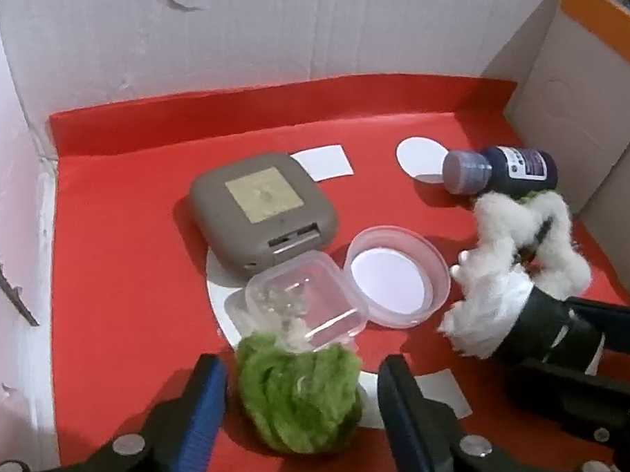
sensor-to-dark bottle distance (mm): 177
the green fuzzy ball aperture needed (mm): 33
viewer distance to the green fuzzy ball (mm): 107
